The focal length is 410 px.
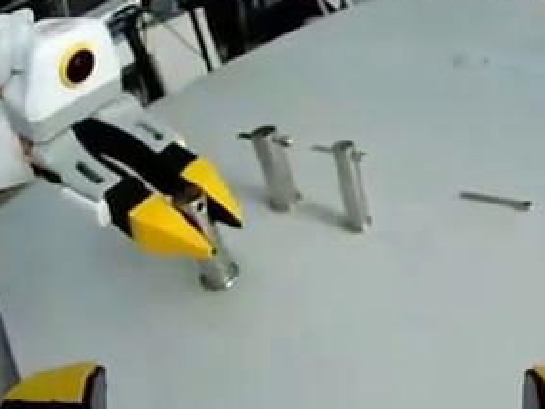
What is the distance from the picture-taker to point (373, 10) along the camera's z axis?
33.47 inches

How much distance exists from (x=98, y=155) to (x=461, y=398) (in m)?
0.238

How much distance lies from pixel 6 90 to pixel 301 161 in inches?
9.96

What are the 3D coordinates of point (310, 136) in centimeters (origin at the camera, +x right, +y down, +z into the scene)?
(3.8, -6.8, 40.1)

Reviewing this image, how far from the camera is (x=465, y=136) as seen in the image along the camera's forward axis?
1.061 feet

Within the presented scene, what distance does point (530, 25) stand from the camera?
53.9 cm

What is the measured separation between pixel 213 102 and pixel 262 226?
33.2 centimetres

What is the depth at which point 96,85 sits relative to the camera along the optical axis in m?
0.232

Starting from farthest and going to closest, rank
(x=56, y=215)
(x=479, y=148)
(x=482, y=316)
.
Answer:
(x=56, y=215) > (x=479, y=148) > (x=482, y=316)

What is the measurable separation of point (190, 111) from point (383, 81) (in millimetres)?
275

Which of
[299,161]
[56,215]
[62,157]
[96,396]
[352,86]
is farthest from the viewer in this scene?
[352,86]

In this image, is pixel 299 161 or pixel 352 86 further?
pixel 352 86

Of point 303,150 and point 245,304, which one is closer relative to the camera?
point 245,304

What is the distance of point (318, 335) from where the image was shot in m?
0.211

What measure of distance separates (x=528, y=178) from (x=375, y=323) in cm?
16.5

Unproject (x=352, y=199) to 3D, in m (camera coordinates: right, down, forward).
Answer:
(0.051, -0.003, 0.255)

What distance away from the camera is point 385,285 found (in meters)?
0.225

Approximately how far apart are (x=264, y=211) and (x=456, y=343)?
18.2 centimetres

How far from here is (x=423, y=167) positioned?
1.005 ft

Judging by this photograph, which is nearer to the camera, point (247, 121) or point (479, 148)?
point (479, 148)

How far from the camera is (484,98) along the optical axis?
37.2 centimetres

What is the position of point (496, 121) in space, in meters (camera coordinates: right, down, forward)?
(0.206, -0.076, 0.330)

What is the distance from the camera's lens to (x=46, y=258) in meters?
0.356
